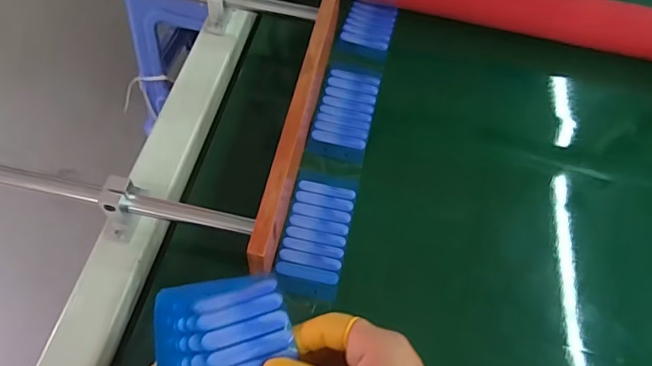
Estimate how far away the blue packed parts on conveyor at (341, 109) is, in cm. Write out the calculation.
Endpoints: (354, 70), (334, 155)
Actual span ≈ 8.6 cm
Span in pixels = √((354 - 334)² + (155 - 70)²) = 87 px
Focal length ≈ 490 px
Depth = focal length × actual span / span in pixels = 490 × 8.6 / 87 = 48.4 cm
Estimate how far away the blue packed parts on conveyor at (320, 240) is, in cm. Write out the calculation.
Endpoints: (327, 180), (303, 294)
Actual span ≈ 10.0 cm
Span in pixels = √((327 - 303)² + (294 - 180)²) = 116 px
Depth = focal length × actual span / span in pixels = 490 × 10.0 / 116 = 42.2 cm
